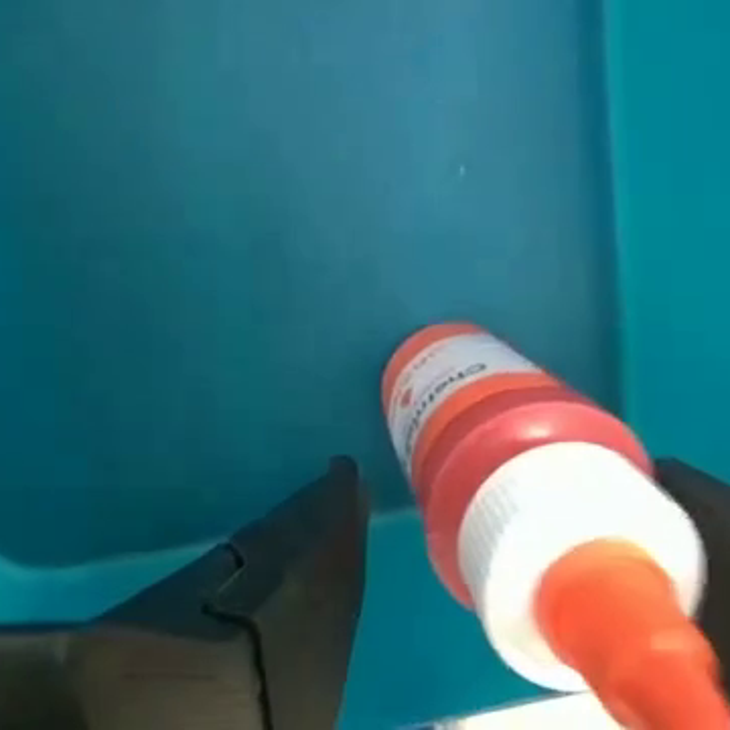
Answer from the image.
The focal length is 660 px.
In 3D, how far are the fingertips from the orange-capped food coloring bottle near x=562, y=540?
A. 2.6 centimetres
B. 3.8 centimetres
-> B
